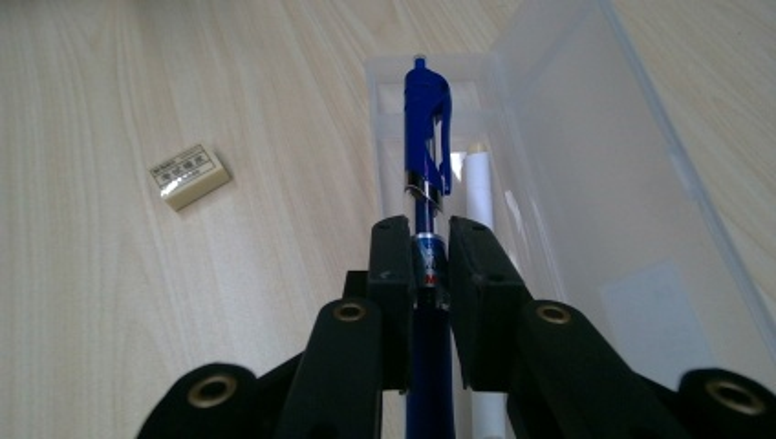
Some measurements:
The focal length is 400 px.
Prompt: Grasp planning: width of the small yellowish eraser at (189, 174), in cm? Tell me briefly.
Response: About 2.9 cm.

Prompt: Measure the blue pen at (427, 88) to the frosted plastic case at (612, 235), straight line. Use cm. Tell me briefly.
Response: Around 9.2 cm, point to point.

Prompt: Order the blue pen at (427, 88) and the frosted plastic case at (612, 235) by distance to the camera: which is closest? Tell me briefly.
Response: It's the blue pen.

Prompt: Along the viewing direction, how far away is the small yellowish eraser at (189, 174), in cm? Tell me briefly.
Response: That's 19.7 cm.

